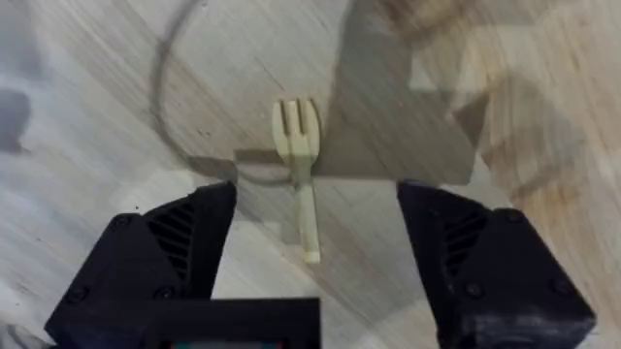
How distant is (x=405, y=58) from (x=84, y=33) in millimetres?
158

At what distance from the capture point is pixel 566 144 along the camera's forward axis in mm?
188

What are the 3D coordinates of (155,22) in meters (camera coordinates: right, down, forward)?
(-0.076, -0.070, 0.170)

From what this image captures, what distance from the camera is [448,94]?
17.8 centimetres

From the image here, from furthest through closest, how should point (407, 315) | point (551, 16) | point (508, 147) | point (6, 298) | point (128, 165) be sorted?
point (6, 298) > point (407, 315) > point (128, 165) > point (508, 147) > point (551, 16)

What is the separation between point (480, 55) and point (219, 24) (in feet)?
0.408

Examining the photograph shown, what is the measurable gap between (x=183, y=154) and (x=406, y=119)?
127 millimetres

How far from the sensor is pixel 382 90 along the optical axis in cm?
17.9

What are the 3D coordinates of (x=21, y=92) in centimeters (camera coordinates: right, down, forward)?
(-16.0, -4.2, 19.4)

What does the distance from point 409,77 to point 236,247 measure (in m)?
0.156

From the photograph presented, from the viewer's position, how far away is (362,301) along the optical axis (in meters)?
0.263

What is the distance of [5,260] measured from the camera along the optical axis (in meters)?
0.267

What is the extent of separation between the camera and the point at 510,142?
18.9 cm

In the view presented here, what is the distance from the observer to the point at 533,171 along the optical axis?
19.7 centimetres

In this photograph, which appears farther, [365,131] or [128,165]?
[128,165]

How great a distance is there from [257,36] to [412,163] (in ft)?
0.349

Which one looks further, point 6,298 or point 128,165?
point 6,298

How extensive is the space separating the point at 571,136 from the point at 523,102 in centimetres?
3.5

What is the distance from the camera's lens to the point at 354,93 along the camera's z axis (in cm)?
18.1

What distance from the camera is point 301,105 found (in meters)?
0.185

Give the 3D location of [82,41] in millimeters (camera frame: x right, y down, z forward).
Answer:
(-116, -64, 177)

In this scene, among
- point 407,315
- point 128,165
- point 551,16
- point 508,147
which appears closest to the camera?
point 551,16

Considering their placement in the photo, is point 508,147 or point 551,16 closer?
point 551,16
